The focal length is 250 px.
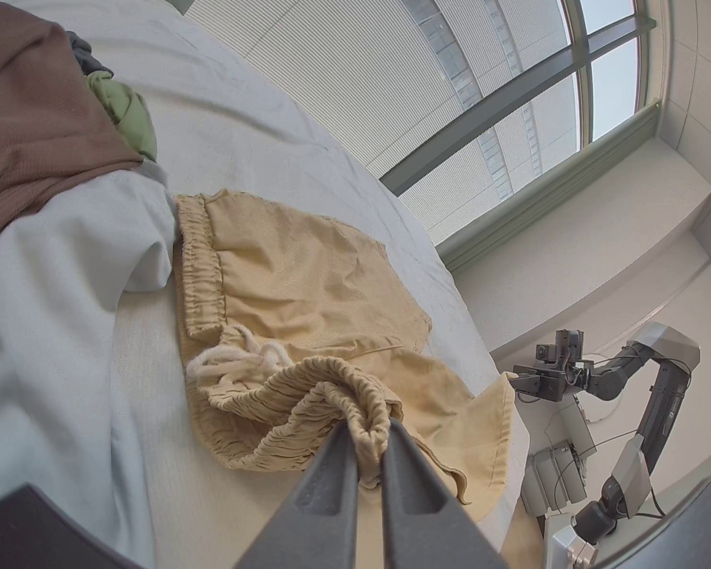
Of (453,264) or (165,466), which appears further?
(453,264)

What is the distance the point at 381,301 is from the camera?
40.6 centimetres

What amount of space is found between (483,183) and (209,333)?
6.322ft

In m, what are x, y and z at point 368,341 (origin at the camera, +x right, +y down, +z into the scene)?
(0.014, 0.063, 0.274)

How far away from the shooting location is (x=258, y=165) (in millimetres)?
340

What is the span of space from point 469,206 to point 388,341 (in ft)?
5.840

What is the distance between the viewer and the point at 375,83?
3.250 feet

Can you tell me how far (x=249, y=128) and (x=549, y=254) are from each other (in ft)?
7.623

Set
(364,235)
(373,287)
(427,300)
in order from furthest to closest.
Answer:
1. (427,300)
2. (364,235)
3. (373,287)

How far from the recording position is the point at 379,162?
4.452 feet

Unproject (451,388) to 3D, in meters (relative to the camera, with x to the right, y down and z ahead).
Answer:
(0.148, 0.161, 0.353)

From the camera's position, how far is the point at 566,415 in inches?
69.98

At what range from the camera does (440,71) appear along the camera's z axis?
39.07 inches

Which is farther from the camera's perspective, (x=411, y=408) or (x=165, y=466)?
(x=411, y=408)

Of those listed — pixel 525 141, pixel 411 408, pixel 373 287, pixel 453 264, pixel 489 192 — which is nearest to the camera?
pixel 411 408

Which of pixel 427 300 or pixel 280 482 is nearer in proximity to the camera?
pixel 280 482

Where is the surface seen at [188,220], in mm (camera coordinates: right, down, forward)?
(-126, -48, 165)

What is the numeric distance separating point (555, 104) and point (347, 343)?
210.3 centimetres

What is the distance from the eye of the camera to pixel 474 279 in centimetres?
211.3

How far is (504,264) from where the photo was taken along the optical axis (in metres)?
1.994

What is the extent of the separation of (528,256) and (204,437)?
2401mm

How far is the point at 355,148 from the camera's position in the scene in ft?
4.082

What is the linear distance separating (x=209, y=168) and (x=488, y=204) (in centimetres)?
202.0
